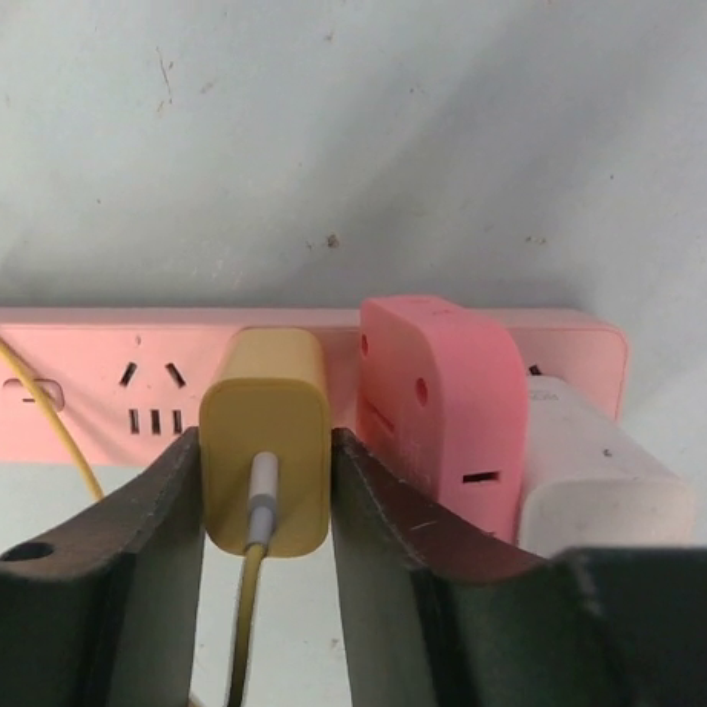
Suppose the frame gets spun around a half turn. Would the pink power strip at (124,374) then be to the left or right of the white adapter at (595,491)?
right
If a plate must go to the left of both the pink adapter at (442,371) and the white adapter at (595,491) in the image, which one must it go beside, the pink adapter at (442,371) or the white adapter at (595,491)?
the pink adapter
If a portrait-mode effect kept the foreground crisp and blurred the background, which of the pink power strip or the pink adapter at (442,371) would end up blurrier?
the pink power strip
Answer true or false: the pink power strip is to the left of the pink adapter at (442,371).
true
A robot must reject the incorrect claim about distance to the camera. Which does it reject: the white adapter at (595,491) is nearer or the pink power strip is nearer?
the pink power strip is nearer
